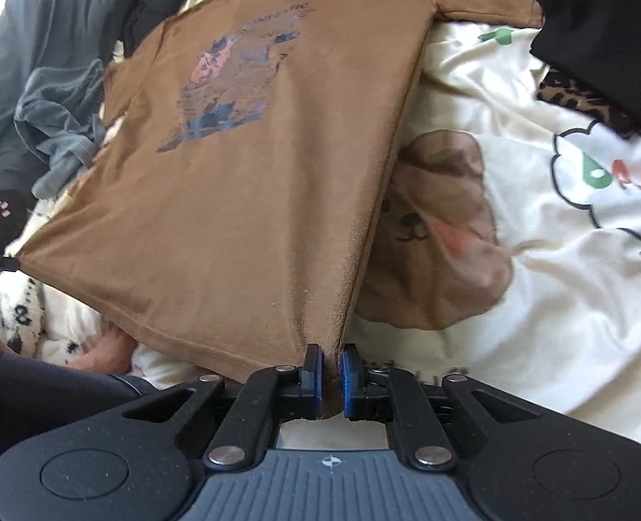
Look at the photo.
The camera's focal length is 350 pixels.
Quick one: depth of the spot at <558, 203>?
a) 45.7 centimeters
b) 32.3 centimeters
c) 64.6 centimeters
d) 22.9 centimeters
d)
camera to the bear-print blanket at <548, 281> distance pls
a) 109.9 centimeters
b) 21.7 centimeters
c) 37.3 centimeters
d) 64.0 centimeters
b)
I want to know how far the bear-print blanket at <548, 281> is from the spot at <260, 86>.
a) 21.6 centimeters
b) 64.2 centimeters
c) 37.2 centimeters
c)
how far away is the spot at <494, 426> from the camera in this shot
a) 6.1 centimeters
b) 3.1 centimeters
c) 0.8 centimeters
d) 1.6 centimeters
a)
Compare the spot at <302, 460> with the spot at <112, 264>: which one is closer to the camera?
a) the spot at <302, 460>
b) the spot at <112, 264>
a)
